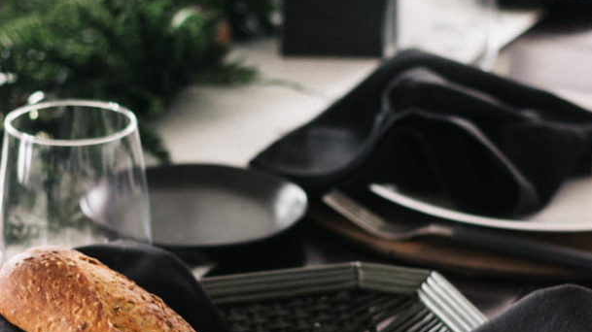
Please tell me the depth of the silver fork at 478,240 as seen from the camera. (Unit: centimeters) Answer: The depth is 119.3 centimeters.
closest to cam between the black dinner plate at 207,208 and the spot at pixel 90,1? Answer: The black dinner plate at 207,208, it seems.
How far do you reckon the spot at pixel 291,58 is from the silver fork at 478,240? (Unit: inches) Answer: Approximately 18.9 inches.
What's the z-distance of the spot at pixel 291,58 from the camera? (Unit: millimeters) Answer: Its depth is about 1626 millimeters.
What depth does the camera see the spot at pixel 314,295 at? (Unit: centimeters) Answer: Somewhere near 108.0 centimeters.
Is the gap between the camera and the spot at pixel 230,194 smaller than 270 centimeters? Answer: yep
